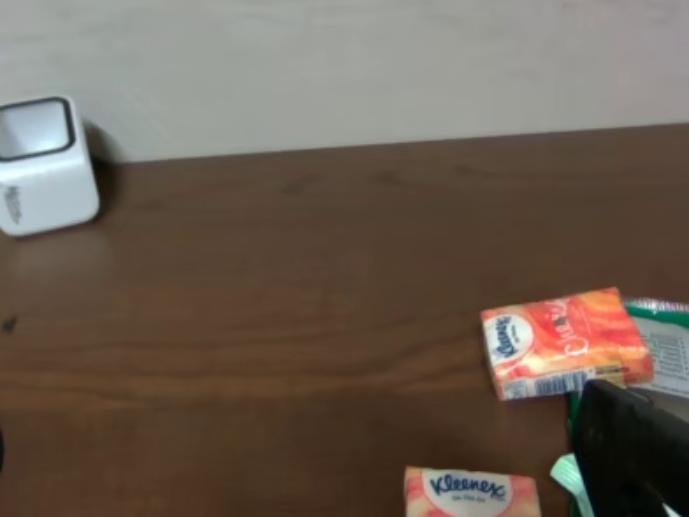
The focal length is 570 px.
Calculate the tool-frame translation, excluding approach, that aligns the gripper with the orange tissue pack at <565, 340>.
147 mm to the right; 101 mm down
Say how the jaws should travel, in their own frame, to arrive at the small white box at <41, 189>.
203 mm to the left; 99 mm down; 383 mm forward
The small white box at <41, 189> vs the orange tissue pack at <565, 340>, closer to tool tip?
The orange tissue pack
